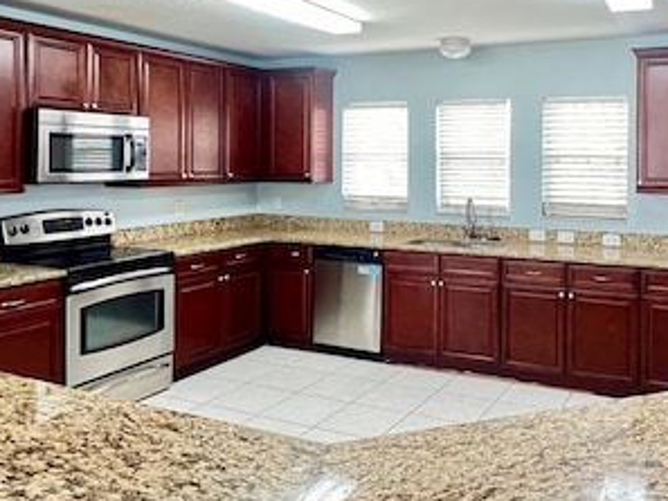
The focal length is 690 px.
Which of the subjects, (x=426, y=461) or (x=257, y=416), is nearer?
(x=426, y=461)

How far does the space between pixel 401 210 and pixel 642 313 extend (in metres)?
2.28

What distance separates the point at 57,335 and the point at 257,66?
295 centimetres

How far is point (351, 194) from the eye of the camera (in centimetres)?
614

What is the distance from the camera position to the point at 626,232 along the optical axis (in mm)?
4856

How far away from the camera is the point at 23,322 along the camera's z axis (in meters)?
4.04

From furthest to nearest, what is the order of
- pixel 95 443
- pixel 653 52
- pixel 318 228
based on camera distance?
1. pixel 318 228
2. pixel 653 52
3. pixel 95 443

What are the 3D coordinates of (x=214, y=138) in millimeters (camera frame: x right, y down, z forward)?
(-919, -912, 5682)

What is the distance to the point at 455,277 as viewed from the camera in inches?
195

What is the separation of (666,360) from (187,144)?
12.3 feet

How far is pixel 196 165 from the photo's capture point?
5.54 meters

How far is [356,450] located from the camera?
1.51m

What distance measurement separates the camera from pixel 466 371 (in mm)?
5000

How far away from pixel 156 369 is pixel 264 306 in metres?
1.22

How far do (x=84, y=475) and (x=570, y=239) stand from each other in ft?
14.8

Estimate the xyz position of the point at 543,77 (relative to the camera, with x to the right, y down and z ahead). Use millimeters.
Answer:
(1619, -1337, 5073)

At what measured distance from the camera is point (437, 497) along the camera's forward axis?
0.85 m

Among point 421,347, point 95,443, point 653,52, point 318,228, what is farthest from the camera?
point 318,228

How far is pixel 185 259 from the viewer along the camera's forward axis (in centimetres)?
506

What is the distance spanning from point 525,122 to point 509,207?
0.69 m

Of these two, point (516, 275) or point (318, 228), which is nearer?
point (516, 275)

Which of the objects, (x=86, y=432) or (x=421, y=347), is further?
(x=421, y=347)

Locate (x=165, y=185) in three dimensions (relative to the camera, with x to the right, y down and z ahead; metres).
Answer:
(-1.24, -0.51, 5.49)
